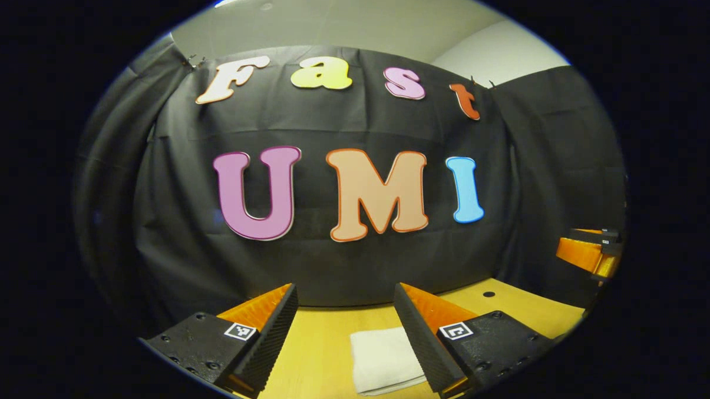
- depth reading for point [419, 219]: 57.9 cm
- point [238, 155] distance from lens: 48.7 cm
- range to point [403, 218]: 56.9 cm
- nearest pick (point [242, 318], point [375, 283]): point [242, 318]
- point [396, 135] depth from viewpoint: 59.7 cm
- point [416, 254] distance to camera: 58.2 cm
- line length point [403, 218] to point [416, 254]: 15.2 cm
